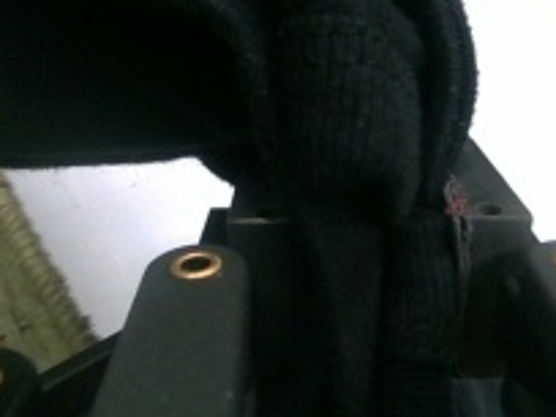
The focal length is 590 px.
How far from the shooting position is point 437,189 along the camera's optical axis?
0.087 metres

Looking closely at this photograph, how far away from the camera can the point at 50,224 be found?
11.48 inches

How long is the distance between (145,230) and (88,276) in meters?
0.036

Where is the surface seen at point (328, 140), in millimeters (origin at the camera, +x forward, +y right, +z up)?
(77, 7, 9)

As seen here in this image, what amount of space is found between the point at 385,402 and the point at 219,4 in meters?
0.060

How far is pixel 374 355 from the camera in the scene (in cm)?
8.3

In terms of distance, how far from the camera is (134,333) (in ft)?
0.220

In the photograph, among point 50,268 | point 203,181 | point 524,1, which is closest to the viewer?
point 50,268

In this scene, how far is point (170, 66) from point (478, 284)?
0.191 ft

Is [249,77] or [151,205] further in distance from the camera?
[151,205]

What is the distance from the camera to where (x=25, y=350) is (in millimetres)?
250

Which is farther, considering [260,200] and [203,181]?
[203,181]

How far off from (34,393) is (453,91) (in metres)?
0.067

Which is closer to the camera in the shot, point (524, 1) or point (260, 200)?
point (260, 200)

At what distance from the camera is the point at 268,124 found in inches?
3.23

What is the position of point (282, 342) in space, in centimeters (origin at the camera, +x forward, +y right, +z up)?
(8.9, 0.1, -2.0)

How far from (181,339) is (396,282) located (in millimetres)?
32

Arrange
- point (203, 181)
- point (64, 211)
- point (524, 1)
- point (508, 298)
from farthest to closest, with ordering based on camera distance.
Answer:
point (524, 1) > point (203, 181) > point (64, 211) > point (508, 298)

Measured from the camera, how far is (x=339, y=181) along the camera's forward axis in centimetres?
7.9

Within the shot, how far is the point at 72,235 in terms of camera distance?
0.291m

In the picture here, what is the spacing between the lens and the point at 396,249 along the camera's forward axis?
8.3 centimetres

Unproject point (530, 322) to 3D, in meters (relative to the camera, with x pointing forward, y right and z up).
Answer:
(0.073, 0.032, -0.015)
